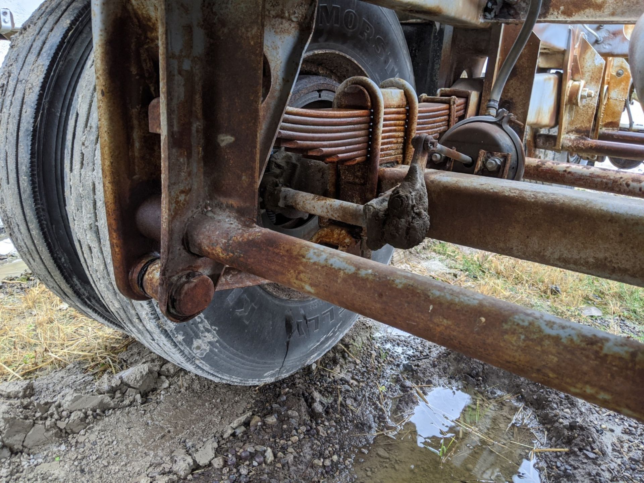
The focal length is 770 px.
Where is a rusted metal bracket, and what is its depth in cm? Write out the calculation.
Position in the image: (402, 206)
Edges: (378, 249), (431, 137)
Span in the image = √((431 - 378)² + (249 - 137)²) = 124 px
Actual span ≈ 21.4 cm
Distance from the camera = focal length × actual span / span in the image = 770 × 21.4 / 124 = 132.9 cm
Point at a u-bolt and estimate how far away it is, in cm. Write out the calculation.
Position in the image: (375, 125)
Edges: (362, 76), (377, 194)
Span in the image = √((377 - 362)² + (194 - 76)²) = 119 px
Actual span ≈ 24.6 cm
Distance from the camera = focal length × actual span / span in the image = 770 × 24.6 / 119 = 159.2 cm
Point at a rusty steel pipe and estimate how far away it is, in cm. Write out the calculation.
Position in the image: (322, 206)
Edges: (279, 195), (365, 217)
Span in the image = √((365 - 279)² + (217 - 195)²) = 89 px
Actual span ≈ 17.1 cm
Distance from the camera = focal length × actual span / span in the image = 770 × 17.1 / 89 = 147.9 cm
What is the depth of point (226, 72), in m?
1.261
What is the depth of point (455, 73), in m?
2.176
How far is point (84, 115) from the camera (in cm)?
152.8
